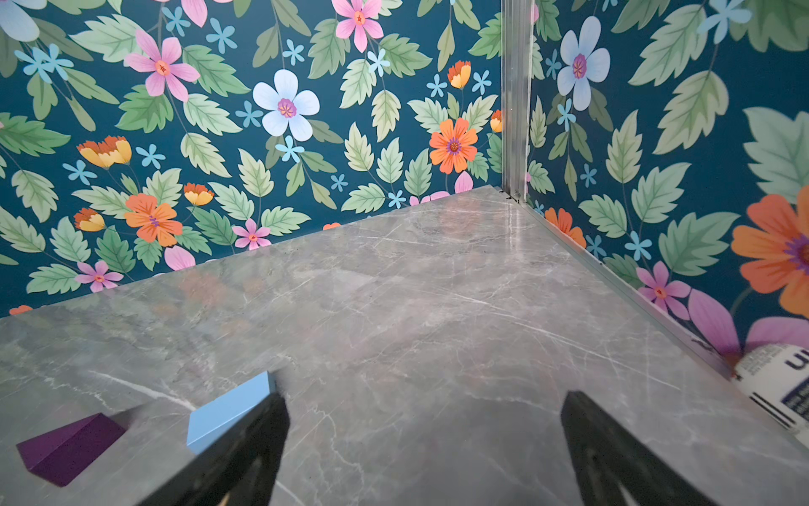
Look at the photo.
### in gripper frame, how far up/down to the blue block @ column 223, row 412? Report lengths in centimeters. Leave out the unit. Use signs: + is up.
-12.2

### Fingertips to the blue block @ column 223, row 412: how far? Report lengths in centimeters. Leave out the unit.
21.4

